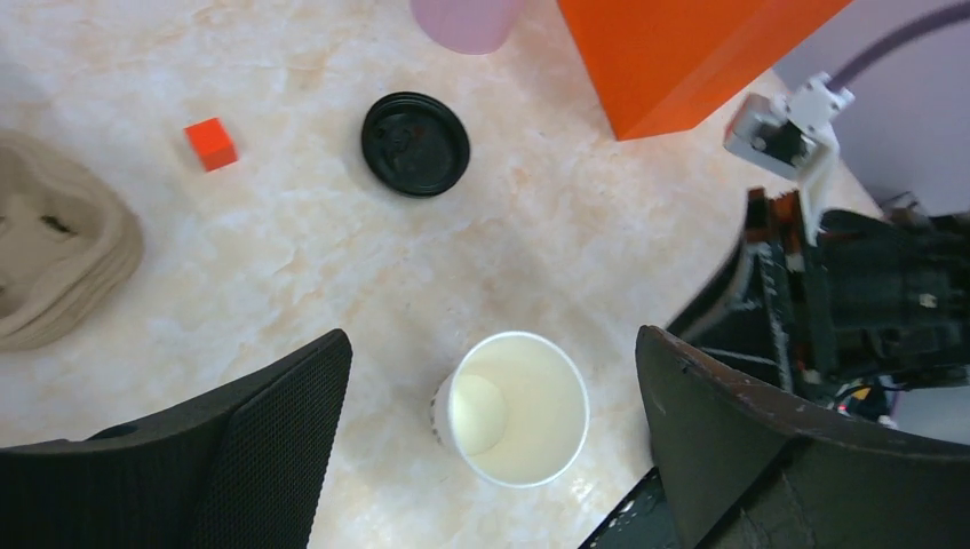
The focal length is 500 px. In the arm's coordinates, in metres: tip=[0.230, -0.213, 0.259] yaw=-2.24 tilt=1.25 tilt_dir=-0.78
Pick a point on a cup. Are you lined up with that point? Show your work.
Cup: at (510, 403)
Going straight down, the gripper lands at: (393, 412)
Gap right in the picture ≈ 0.092 m
Gap up in the picture ≈ 0.010 m
Picture right, in the arm's axes = (cos(yaw), sin(yaw)) = (cos(-2.24), sin(-2.24)) = (-0.620, -0.784)
Picture up, in the arm's axes = (-sin(yaw), cos(yaw)) = (0.784, -0.620)
Move = gap right · picture right + gap up · picture up = 0.092 · (-0.620, -0.784) + 0.010 · (0.784, -0.620) = (-0.049, -0.078) m
Target = tip + move = (0.230, -0.213) + (-0.049, -0.078) = (0.181, -0.291) m
Length of the move = √((-0.049)² + (-0.078)²) = 0.092 m
Lined up (within 0.02 m)? 0.092 ≥ 0.02, so no
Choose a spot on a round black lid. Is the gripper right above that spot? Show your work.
Round black lid: at (415, 145)
Going straight down, the gripper lands at: (393, 412)
Gap right in the picture ≈ 0.000 m
Gap up in the picture ≈ 0.217 m
Picture right, in the arm's axes = (cos(yaw), sin(yaw)) = (cos(-2.24), sin(-2.24)) = (-0.620, -0.784)
Picture up, in the arm's axes = (-sin(yaw), cos(yaw)) = (0.784, -0.620)
Move = gap right · picture right + gap up · picture up = 0.000 · (-0.620, -0.784) + 0.217 · (0.784, -0.620) = (0.170, -0.135) m
Target = tip + move = (0.230, -0.213) + (0.170, -0.135) = (0.400, -0.348) m
Length of the move = √(0.170² + (-0.135)²) = 0.217 m
Lined up (within 0.02 m)? 0.217 ≥ 0.02, so no
